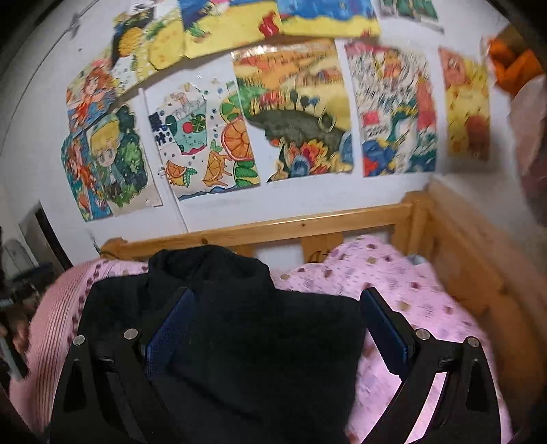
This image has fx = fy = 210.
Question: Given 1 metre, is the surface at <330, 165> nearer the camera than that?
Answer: Yep

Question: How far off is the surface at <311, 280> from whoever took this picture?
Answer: 0.388 metres

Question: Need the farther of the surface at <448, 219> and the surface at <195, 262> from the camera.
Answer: The surface at <448, 219>

